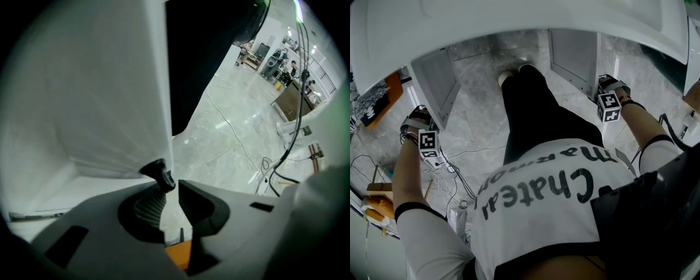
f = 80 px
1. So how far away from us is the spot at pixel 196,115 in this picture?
560 millimetres.
